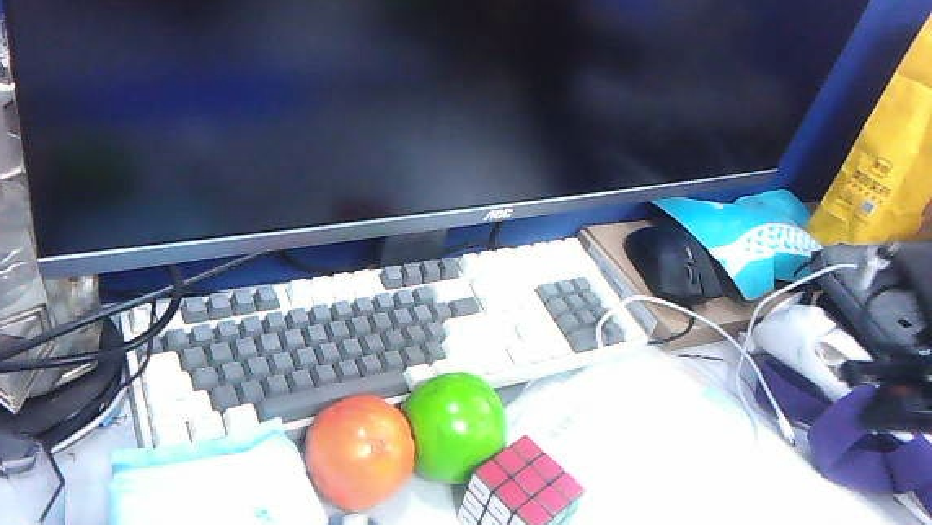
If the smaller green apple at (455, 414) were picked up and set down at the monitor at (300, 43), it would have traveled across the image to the left.
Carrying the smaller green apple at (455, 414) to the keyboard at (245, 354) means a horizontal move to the left in the frame.
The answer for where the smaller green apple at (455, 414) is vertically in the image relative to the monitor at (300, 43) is down.
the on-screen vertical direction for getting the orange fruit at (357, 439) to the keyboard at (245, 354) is up
